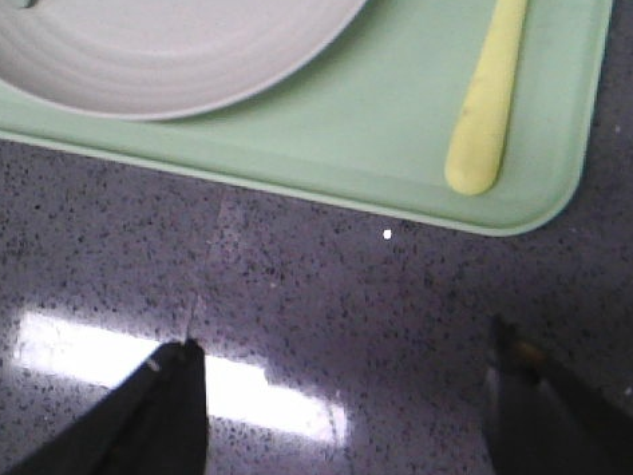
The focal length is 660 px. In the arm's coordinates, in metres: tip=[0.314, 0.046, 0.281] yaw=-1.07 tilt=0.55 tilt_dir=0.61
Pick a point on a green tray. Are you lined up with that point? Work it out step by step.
Green tray: pixel (352, 133)
Going straight down, the gripper lands at: (372, 354)
Offset right in the picture ≈ -0.004 m
Offset up in the picture ≈ 0.096 m
Picture right, in the arm's axes = (cos(yaw), sin(yaw)) = (cos(-1.07), sin(-1.07)) = (0.480, -0.877)
Picture up, in the arm's axes = (-sin(yaw), cos(yaw)) = (0.877, 0.480)
Move = offset right × picture right + offset up × picture up = -0.004 × (0.480, -0.877) + 0.096 × (0.877, 0.480) = (0.082, 0.050) m
Target = tip + move = (0.314, 0.046) + (0.082, 0.050) = (0.396, 0.096) m
Distance to move = √(0.082² + 0.050²) = 0.096 m
Lined up (within 0.02 m)? 0.096 ≥ 0.02, so no
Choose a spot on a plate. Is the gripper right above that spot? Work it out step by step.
Plate: pixel (177, 7)
Going straight down, the gripper lands at: (372, 354)
Offset right in the picture ≈ -0.083 m
Offset up in the picture ≈ 0.157 m
Picture right, in the arm's axes = (cos(yaw), sin(yaw)) = (cos(-1.07), sin(-1.07)) = (0.480, -0.877)
Picture up, in the arm's axes = (-sin(yaw), cos(yaw)) = (0.877, 0.480)
Move = offset right × picture right + offset up × picture up = -0.083 × (0.480, -0.877) + 0.157 × (0.877, 0.480) = (0.098, 0.148) m
Target = tip + move = (0.314, 0.046) + (0.098, 0.148) = (0.412, 0.194) m
Distance to move = √(0.098² + 0.148²) = 0.178 m
Lined up (within 0.02 m)? 0.178 ≥ 0.02, so no
